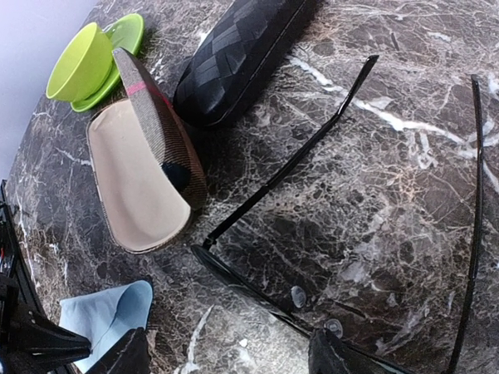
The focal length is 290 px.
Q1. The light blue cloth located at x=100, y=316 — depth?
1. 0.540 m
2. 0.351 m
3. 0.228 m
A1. 3. 0.228 m

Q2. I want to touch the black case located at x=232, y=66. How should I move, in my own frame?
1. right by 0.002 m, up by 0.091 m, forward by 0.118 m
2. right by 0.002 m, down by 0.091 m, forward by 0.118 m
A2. 1. right by 0.002 m, up by 0.091 m, forward by 0.118 m

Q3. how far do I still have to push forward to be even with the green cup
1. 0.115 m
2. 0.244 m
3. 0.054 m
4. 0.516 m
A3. 2. 0.244 m

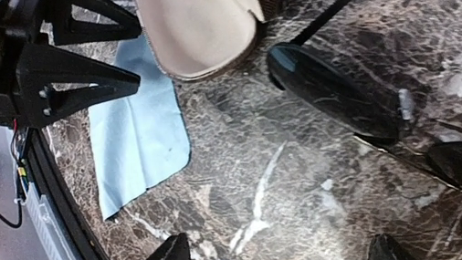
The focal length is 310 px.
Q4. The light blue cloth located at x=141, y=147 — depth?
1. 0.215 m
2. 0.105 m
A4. 1. 0.215 m

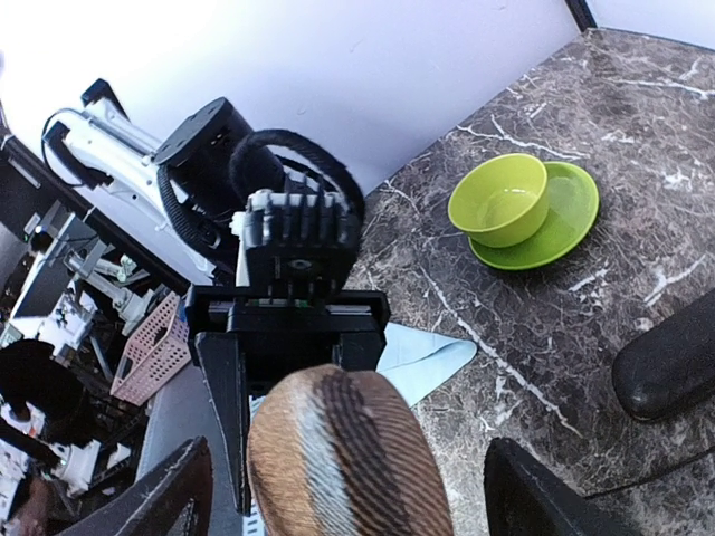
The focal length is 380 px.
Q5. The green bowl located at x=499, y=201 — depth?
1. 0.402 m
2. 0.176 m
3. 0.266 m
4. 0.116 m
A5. 1. 0.402 m

